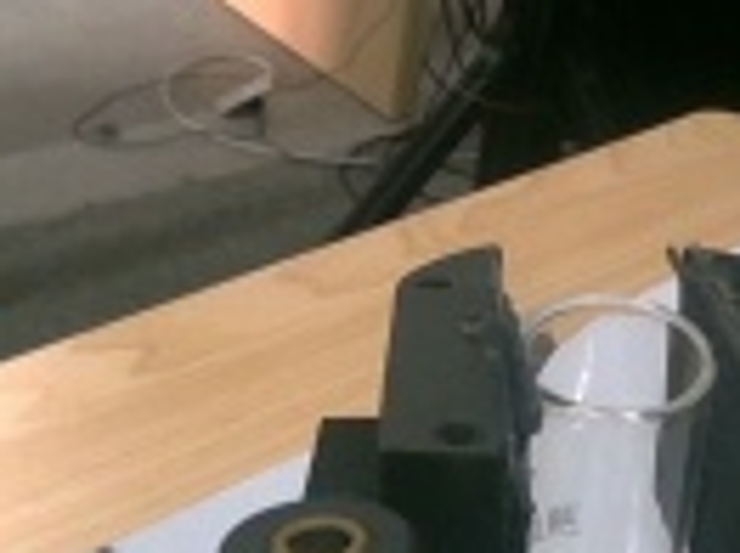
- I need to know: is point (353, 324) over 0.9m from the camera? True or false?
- false
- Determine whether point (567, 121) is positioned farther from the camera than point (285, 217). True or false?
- false
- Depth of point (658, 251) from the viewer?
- I'd say 0.48m.
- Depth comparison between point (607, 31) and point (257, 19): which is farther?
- It would be point (257, 19).
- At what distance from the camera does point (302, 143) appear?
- 1.87m, roughly.
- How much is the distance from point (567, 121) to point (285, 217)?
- Approximately 0.43m.
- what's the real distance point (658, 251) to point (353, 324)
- It's about 0.14m.
